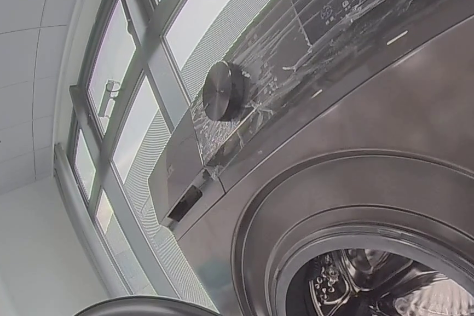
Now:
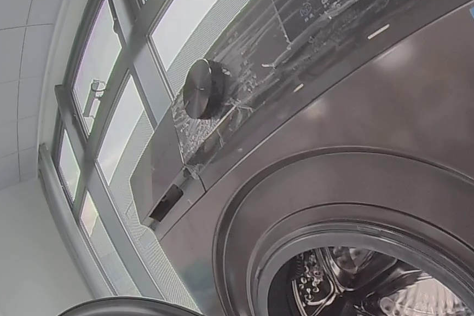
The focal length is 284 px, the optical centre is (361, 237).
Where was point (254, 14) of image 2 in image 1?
[274, 17]
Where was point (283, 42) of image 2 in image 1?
[304, 45]
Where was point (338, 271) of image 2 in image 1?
[354, 271]
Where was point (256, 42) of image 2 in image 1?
[276, 45]
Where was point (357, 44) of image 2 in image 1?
[377, 49]
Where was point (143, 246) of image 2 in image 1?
[158, 244]
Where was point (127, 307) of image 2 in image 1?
[144, 306]
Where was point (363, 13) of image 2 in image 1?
[383, 18]
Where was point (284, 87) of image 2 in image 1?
[304, 91]
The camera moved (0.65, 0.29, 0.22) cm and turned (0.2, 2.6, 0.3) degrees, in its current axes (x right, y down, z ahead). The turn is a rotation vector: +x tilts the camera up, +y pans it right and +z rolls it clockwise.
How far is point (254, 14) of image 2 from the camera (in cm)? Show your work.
Same point in image 1: (274, 17)
Lens distortion: too large to triangulate
Depth by eye ≈ 19.7 cm
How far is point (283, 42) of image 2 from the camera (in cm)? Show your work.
Same point in image 1: (304, 45)
Lens distortion: too large to triangulate
Depth by eye ≈ 19.1 cm
